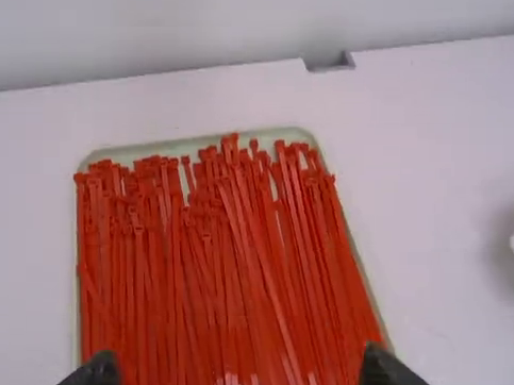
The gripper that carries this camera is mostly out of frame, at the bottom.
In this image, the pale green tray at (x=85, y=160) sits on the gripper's left.
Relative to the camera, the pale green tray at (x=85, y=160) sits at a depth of 442 mm.
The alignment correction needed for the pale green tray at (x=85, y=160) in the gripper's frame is 164 mm to the left and 67 mm down.
